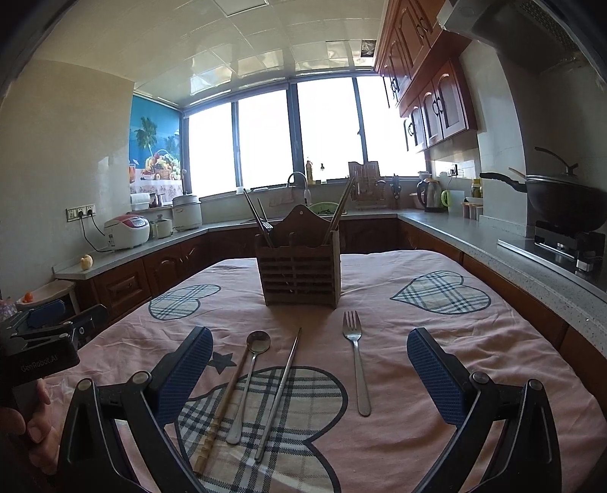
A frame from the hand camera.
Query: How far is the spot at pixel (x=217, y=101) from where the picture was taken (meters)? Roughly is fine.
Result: 1.91
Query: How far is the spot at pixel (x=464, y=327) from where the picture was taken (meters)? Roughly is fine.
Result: 0.26
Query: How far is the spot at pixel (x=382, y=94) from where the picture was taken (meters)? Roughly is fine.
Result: 1.73
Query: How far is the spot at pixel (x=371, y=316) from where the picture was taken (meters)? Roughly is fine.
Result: 0.35
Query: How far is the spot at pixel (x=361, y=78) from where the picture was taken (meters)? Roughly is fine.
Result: 1.71
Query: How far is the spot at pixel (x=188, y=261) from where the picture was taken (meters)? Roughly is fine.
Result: 1.38
